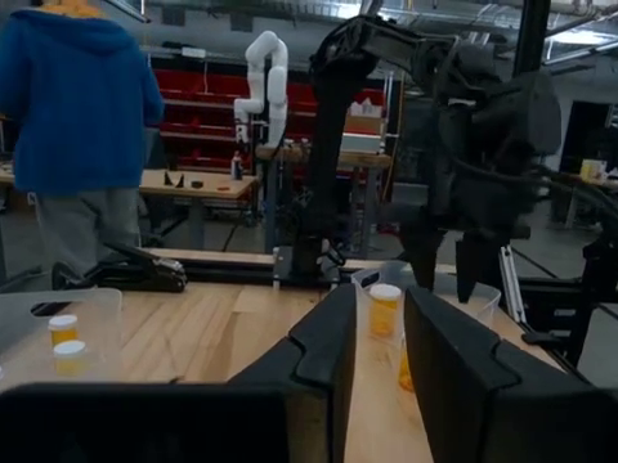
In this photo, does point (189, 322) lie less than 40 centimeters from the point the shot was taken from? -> no
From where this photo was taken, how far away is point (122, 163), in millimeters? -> 1374 millimeters
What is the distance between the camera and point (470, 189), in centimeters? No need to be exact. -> 40 centimeters
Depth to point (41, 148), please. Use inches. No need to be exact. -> 49 inches
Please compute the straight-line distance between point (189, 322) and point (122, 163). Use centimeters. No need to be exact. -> 93 centimeters
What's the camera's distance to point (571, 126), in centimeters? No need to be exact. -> 464 centimeters
